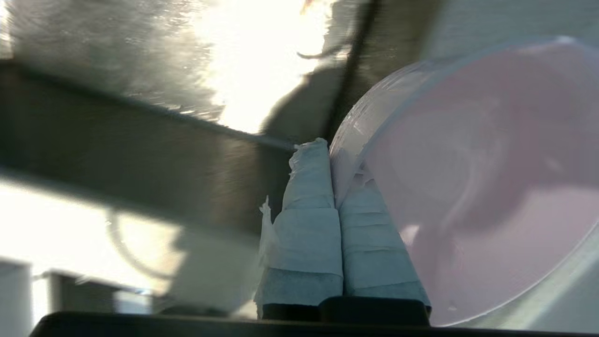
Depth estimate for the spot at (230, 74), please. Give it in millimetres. 423 millimetres
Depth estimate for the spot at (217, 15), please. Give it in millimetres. 392 millimetres
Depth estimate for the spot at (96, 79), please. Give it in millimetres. 427 millimetres
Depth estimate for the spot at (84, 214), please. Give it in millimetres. 287 millimetres
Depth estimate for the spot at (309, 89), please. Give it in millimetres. 425 millimetres
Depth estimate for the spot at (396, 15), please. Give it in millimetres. 251 millimetres
